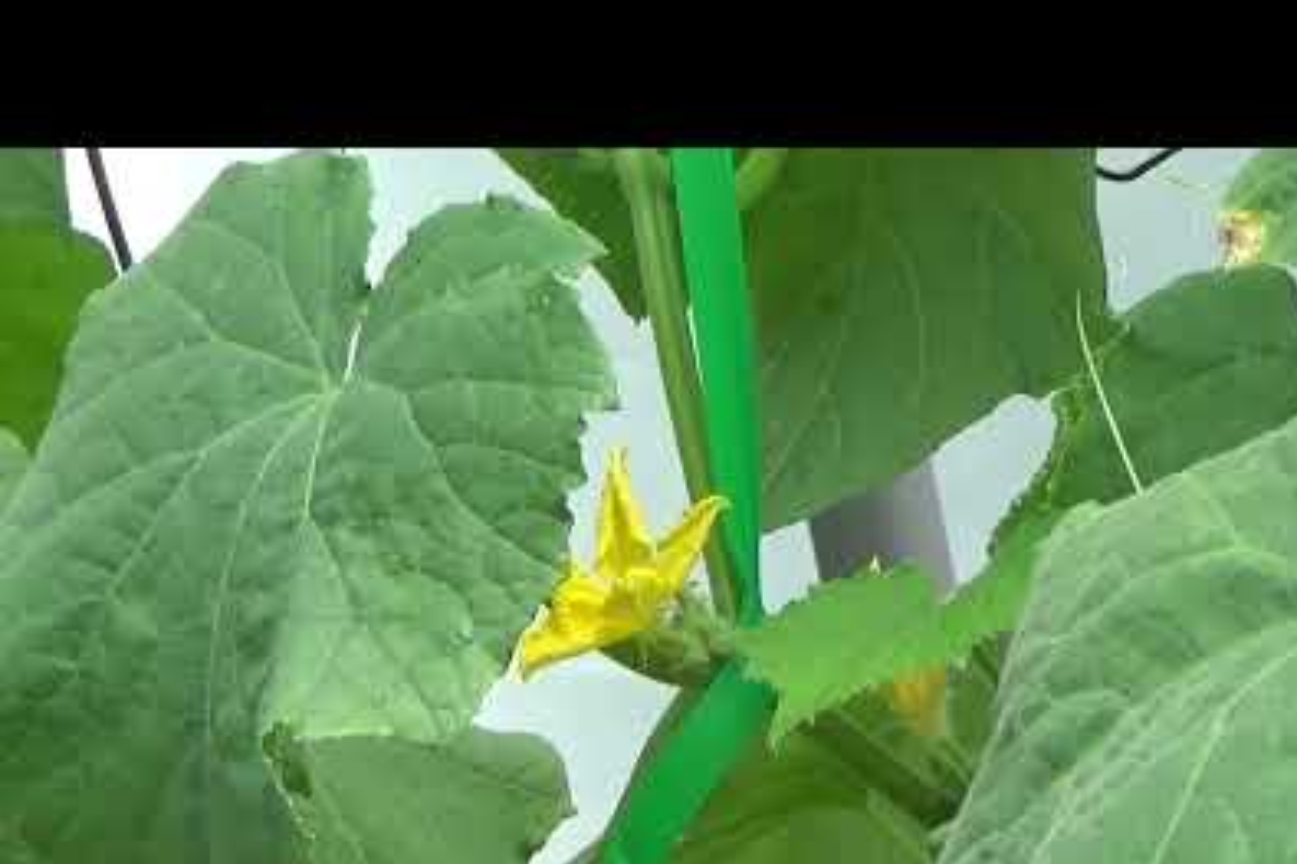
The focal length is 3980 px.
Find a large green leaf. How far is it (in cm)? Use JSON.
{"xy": [888, 294], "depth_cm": 128.8}
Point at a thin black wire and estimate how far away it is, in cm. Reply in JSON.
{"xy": [109, 208], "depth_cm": 134.8}
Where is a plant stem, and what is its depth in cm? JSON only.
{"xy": [674, 343], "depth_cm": 112.4}
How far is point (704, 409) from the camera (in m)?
1.110
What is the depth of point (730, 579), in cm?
108.5
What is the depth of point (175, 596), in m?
1.002
